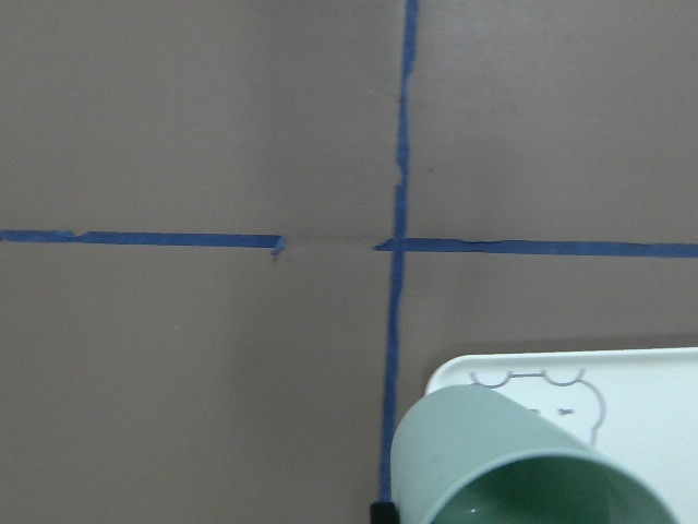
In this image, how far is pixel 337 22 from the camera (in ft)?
1.30

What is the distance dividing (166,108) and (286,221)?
0.450ft

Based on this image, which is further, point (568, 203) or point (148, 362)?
point (148, 362)

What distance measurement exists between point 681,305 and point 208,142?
37.3cm

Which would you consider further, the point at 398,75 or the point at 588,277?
the point at 398,75

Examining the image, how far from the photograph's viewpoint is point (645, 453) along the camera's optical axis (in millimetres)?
354

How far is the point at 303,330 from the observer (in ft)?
1.28

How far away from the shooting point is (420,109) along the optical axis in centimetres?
38.5

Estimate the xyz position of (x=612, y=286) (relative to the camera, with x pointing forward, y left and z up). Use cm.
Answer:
(36.2, -18.8, -1.9)

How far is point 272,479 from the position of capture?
0.39 metres

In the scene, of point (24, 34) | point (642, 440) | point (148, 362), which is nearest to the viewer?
point (642, 440)

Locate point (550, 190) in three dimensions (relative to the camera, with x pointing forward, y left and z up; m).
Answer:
(0.371, -0.147, 0.051)

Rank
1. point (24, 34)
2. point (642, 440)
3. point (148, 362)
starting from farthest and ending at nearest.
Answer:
1. point (24, 34)
2. point (148, 362)
3. point (642, 440)

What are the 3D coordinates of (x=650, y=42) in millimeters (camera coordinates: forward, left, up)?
(366, -219, 159)

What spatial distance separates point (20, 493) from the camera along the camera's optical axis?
41.3 centimetres

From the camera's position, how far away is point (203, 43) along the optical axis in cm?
40.9

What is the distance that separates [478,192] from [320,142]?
0.418 feet

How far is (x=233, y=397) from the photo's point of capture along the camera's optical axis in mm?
394

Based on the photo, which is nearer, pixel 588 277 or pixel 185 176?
pixel 588 277

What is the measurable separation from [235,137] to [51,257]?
18.4cm

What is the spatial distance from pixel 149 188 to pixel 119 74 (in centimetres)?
10.0

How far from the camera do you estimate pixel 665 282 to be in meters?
0.36

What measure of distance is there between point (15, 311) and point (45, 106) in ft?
0.57
